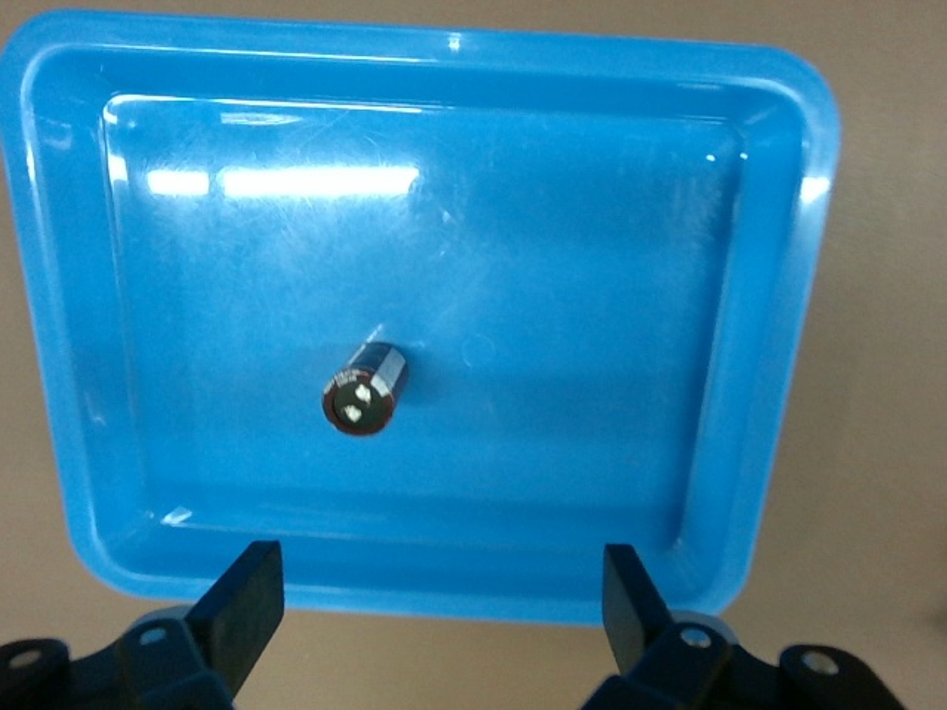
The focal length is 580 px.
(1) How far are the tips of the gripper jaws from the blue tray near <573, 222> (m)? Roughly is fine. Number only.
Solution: 0.17
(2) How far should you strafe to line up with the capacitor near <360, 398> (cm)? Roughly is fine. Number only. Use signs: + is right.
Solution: -4
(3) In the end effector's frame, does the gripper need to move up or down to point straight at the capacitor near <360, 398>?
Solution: up
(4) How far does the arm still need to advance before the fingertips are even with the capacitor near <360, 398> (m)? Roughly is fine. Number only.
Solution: 0.08
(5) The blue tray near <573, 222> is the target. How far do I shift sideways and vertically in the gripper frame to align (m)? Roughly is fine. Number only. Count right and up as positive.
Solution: [0.05, 0.12]
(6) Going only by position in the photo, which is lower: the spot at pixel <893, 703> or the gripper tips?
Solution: the spot at pixel <893, 703>
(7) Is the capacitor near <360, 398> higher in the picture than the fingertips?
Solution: yes
